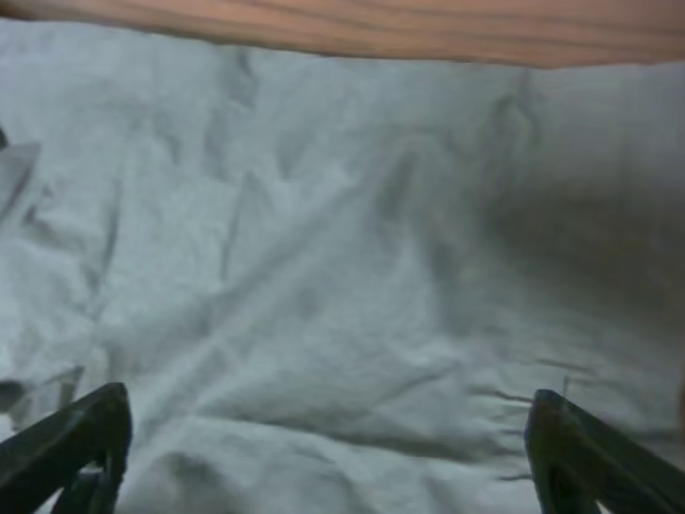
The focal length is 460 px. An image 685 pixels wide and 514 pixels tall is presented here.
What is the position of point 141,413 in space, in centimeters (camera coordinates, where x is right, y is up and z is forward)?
(-11.1, -8.7, 25.4)

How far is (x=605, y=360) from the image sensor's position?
195 mm

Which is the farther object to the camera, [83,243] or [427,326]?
[83,243]

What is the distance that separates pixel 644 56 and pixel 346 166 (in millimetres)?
145

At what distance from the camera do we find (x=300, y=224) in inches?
9.64

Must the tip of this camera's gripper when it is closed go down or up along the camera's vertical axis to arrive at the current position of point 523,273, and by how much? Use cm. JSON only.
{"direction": "up", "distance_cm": 2.7}

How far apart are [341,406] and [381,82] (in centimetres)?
16.7

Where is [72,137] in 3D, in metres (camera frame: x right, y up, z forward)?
(-0.164, 0.072, 0.274)

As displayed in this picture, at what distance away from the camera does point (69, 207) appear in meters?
0.269

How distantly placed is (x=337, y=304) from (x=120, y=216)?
0.138 meters

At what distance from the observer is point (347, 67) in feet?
0.830

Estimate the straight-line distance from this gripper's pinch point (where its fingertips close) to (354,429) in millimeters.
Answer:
134

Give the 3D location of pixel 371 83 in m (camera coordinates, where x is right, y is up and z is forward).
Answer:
(0.016, 0.093, 0.247)

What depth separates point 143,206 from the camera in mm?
263

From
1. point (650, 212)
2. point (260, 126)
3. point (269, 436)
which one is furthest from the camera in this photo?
point (260, 126)

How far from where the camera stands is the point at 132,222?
26.3cm

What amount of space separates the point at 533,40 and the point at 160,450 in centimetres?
28.5

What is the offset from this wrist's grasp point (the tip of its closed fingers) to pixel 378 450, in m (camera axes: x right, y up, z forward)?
(0.020, -0.055, 0.121)

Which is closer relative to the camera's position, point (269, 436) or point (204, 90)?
point (269, 436)

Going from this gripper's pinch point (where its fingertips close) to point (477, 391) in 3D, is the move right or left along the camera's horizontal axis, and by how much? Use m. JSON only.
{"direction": "right", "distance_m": 0.063}

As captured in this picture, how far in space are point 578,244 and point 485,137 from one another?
0.066 m

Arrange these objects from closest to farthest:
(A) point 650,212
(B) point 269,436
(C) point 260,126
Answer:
(A) point 650,212, (B) point 269,436, (C) point 260,126

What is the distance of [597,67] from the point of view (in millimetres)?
215

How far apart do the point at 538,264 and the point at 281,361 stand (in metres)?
0.131

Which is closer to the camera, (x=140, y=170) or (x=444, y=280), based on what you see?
(x=444, y=280)

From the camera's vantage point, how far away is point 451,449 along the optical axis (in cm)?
20.7

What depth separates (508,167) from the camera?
22.0cm
